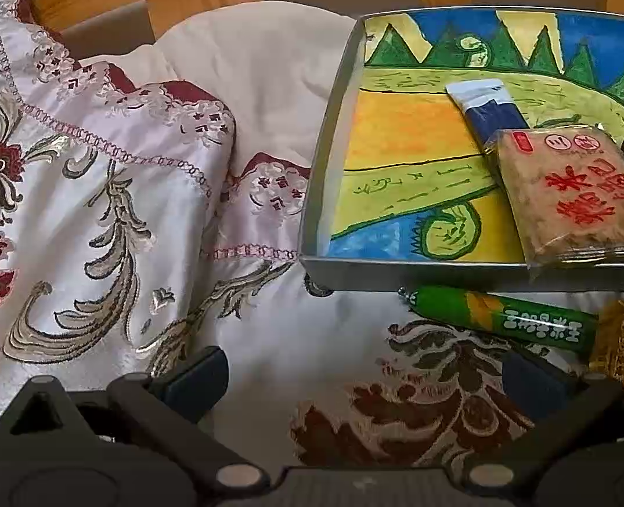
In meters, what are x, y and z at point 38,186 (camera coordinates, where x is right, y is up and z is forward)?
(-0.196, 0.045, 0.257)

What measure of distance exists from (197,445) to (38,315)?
0.16m

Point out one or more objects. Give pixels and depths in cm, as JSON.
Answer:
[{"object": "blue-and-white sachet", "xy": [485, 105], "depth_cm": 27.0}, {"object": "flat rice cracker pack", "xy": [578, 192], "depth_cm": 17.5}]

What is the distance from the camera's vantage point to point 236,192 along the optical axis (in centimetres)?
28.4

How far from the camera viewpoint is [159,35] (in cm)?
37.2

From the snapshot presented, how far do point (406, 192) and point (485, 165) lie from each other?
0.06 meters

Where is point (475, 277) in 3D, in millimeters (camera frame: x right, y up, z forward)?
(76, -11, 189)

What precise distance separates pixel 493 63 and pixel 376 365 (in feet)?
0.86

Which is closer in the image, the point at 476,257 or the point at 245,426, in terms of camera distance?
the point at 245,426

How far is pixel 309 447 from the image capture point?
0.17m

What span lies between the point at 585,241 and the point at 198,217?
0.670ft

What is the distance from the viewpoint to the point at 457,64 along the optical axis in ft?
1.03

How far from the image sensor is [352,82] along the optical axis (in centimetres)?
31.3

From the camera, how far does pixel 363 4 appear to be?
348mm

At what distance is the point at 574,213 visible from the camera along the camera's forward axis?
0.17 m

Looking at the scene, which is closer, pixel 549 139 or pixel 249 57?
pixel 549 139

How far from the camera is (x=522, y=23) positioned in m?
0.30

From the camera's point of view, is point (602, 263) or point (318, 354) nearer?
point (602, 263)
